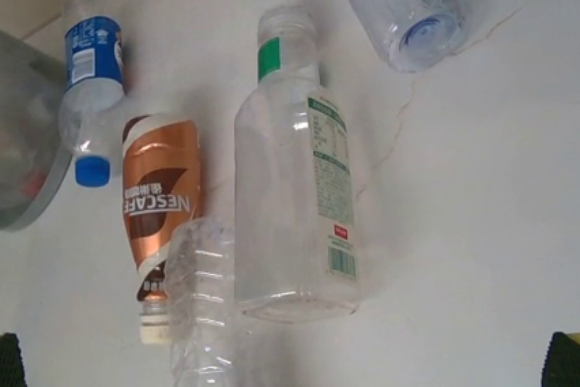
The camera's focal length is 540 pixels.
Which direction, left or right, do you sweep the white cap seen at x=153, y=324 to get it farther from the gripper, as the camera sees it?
Left
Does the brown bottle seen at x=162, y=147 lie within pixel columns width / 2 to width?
No
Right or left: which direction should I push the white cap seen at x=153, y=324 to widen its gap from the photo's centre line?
Left
